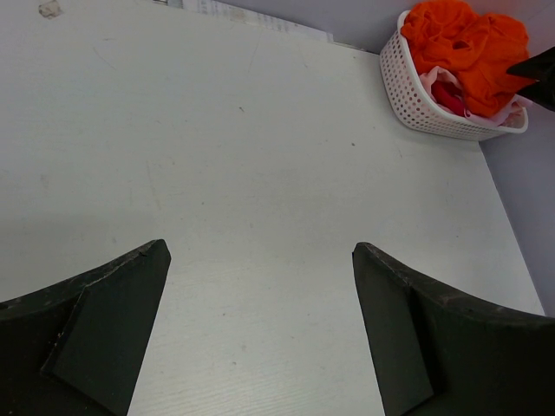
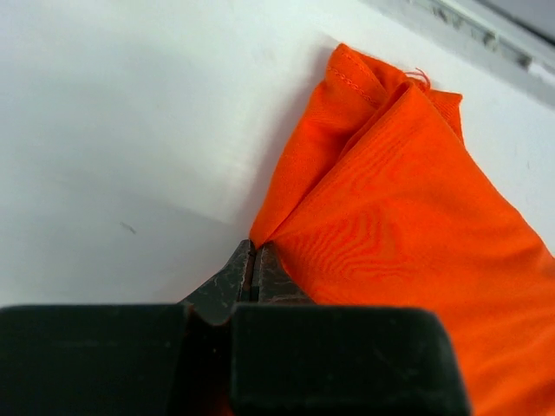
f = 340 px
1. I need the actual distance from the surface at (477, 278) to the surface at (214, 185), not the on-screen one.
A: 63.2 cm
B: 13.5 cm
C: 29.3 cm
B
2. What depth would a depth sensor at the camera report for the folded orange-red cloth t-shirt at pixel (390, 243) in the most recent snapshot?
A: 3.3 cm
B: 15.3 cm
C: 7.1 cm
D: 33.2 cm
B
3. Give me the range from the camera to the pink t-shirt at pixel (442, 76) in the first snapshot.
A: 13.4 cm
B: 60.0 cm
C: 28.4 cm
B
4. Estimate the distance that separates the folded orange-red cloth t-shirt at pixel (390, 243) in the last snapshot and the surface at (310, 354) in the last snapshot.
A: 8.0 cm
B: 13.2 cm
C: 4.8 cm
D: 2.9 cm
B
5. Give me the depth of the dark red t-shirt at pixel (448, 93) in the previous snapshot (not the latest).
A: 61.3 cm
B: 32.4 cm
A
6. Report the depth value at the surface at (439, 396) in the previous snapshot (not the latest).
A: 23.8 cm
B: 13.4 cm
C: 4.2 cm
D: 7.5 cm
D
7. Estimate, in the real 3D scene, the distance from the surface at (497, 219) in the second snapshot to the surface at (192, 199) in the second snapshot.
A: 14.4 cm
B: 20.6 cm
A
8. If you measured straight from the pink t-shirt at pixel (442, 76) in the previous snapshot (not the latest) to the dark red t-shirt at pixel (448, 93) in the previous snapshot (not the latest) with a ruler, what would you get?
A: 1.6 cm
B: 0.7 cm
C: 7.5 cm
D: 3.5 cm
D
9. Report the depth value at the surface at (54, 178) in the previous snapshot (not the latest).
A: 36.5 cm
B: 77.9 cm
A
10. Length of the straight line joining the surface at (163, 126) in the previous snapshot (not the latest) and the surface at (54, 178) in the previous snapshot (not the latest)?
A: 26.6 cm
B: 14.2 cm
B
